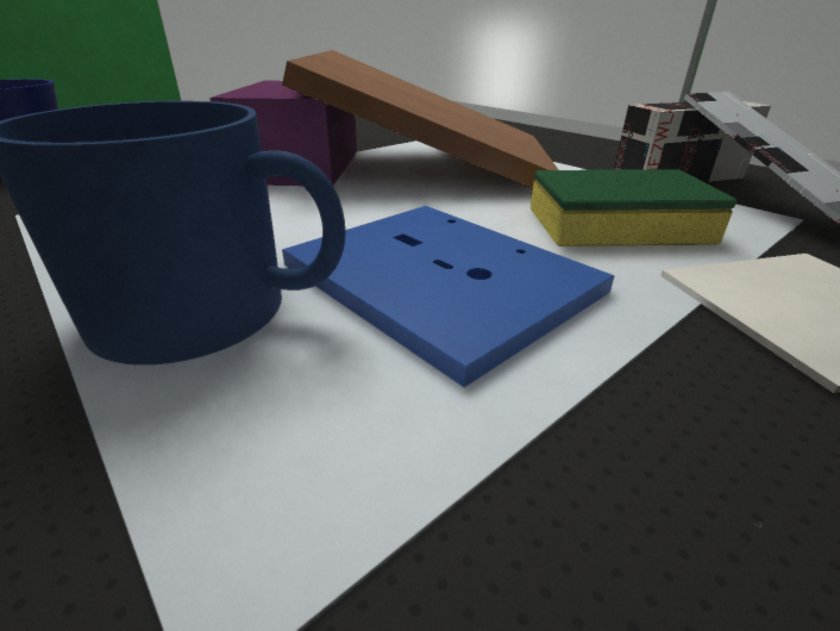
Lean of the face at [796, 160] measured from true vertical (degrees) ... 70
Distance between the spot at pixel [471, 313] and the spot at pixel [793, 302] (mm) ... 166
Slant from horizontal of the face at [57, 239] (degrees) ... 89
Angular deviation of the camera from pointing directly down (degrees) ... 57
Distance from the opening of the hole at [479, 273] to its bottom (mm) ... 6
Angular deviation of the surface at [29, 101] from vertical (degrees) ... 10
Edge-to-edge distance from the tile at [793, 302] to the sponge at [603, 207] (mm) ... 28
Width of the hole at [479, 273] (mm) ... 13
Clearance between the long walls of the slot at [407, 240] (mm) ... 9
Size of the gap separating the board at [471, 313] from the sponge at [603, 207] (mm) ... 29
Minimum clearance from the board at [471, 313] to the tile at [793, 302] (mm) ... 39
